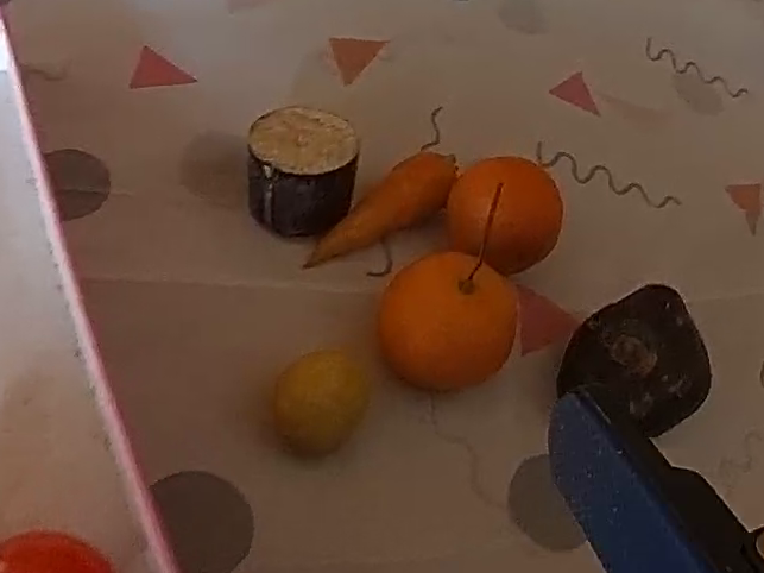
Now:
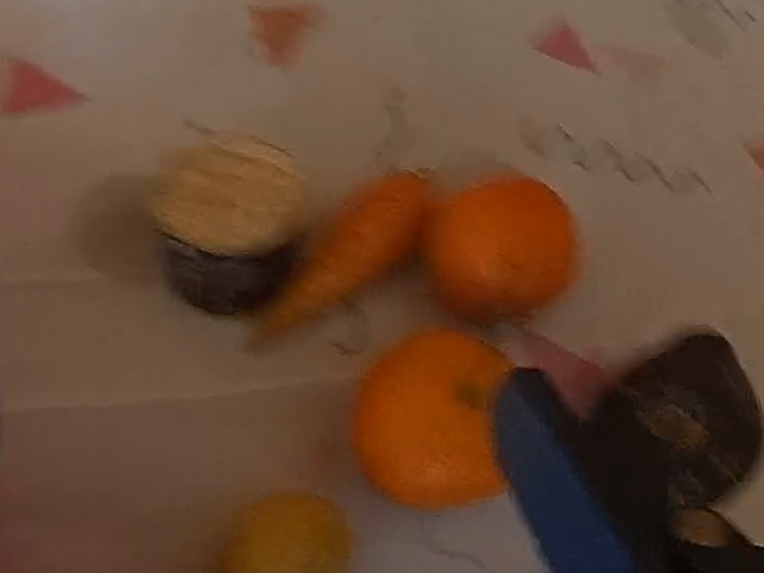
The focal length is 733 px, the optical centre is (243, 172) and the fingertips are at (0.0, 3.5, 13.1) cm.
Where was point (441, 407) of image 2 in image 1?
[445, 298]
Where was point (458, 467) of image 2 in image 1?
[454, 351]
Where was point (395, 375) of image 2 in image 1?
[412, 278]
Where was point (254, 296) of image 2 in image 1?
[312, 223]
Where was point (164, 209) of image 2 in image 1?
[255, 143]
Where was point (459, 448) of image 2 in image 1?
[456, 335]
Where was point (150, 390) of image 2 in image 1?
[226, 279]
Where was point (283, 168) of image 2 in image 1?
[343, 129]
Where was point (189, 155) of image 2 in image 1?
[274, 113]
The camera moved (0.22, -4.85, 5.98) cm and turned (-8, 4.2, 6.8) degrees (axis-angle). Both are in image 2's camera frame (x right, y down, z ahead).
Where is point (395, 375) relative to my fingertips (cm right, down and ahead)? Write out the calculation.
Same point in image 1: (412, 278)
Lens distortion: small
With the camera's turn undone = (412, 278) rotated by (8, -4.2, -6.8) degrees = (360, 157)
Parallax in y = 157 − 375 = -218 px
Pixels from centre = 157 − 172 = -15 px
Depth = (focal length × move down − pixels from centre × move ahead) / parallax = (733 × (-4.85) − (-15) × 5.98) / (-218) = (-3555.05 − (-89.7)) / (-218) = -3465.35 / (-218) = 15.9 cm
Right of the camera ≈ 3.4 cm
Down from the camera ≈ 4.6 cm
Offset = (right, down, depth) − fingertips = (3.4, 4.6, 15.9) − (0.0, 3.5, 13.1) = (3.4, 1.1, 2.8) cm
Would closing now pinch that exact spot? no
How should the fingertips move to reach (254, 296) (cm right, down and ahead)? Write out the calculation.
Same point in image 1: (312, 223)
Lens distortion: small
With the camera's turn undone = (312, 223) rotated by (8, -4.2, -6.8) degrees = (258, 115)
Parallax in y = 115 − 296 = -181 px
Pixels from centre = 115 − 172 = -57 px
Depth = (focal length × move down − pixels from centre × move ahead) / parallax = (733 × (-4.85) − (-57) × 5.98) / (-181) = (-3555.05 − (-340.86)) / (-181) = -3214.19 / (-181) = 17.8 cm
Right of the camera = (x − centre x) × depth / focal length = (254 − 243) × 17.8 / 733 = 0.3 cm
Down from the camera = (y − centre y) × depth / focal length = (296 − 172) × 17.8 / 733 = 3.0 cm
Offset = (right, down, depth) − fingertips = (0.3, 3.0, 17.8) − (0.0, 3.5, 13.1) = (0.3, -0.5, 4.7) cm
Would closing now pinch that exact spot? no
